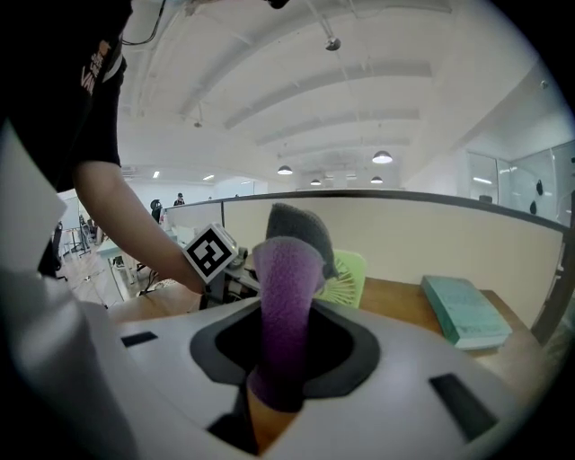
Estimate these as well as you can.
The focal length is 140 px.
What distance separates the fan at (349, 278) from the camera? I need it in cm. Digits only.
19.4
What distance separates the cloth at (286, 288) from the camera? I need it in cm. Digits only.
8.2
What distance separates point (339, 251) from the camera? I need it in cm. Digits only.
20.1
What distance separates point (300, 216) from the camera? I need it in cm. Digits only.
10.6
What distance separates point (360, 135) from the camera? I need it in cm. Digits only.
343.5
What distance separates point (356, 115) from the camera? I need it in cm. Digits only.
274.9
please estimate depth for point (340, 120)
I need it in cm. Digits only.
307.3
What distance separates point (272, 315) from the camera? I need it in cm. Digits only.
7.6
